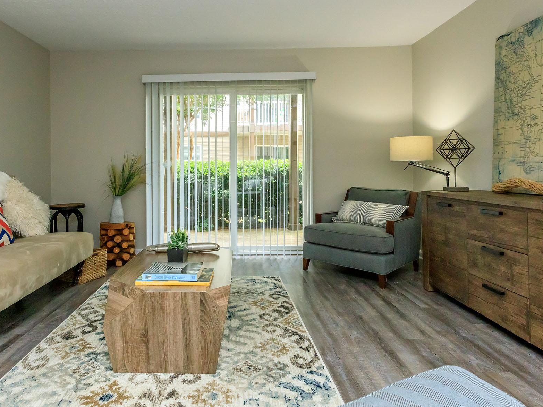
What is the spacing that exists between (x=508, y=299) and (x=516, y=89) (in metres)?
1.63

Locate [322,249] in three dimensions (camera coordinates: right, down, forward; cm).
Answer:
(49, 44, 387)

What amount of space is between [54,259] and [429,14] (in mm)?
3985

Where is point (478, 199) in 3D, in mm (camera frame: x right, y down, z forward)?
(1374, -31, 2636)

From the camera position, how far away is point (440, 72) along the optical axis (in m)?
4.11

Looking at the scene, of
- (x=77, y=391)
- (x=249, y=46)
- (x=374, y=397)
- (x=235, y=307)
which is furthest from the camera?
(x=249, y=46)

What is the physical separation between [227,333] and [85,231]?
2917 millimetres

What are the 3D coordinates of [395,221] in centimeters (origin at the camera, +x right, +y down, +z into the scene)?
(111, 15, 355)

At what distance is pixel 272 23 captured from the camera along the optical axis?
382 cm

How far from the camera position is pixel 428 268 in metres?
3.32

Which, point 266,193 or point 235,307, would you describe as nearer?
point 235,307

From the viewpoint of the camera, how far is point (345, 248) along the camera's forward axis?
3.69 meters

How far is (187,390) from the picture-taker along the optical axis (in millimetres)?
1844

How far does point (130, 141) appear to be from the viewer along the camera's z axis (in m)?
4.67

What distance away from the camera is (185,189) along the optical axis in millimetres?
4717

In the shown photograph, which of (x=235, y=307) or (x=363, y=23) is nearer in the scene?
(x=235, y=307)

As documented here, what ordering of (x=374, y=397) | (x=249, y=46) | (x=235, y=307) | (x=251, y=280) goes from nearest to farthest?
1. (x=374, y=397)
2. (x=235, y=307)
3. (x=251, y=280)
4. (x=249, y=46)

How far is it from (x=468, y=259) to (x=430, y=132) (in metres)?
2.03

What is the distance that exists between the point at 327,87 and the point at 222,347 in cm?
348

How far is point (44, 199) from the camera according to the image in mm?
4481

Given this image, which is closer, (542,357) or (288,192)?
(542,357)

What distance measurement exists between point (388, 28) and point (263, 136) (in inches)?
71.5

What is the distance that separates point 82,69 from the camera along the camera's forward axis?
4.58 m
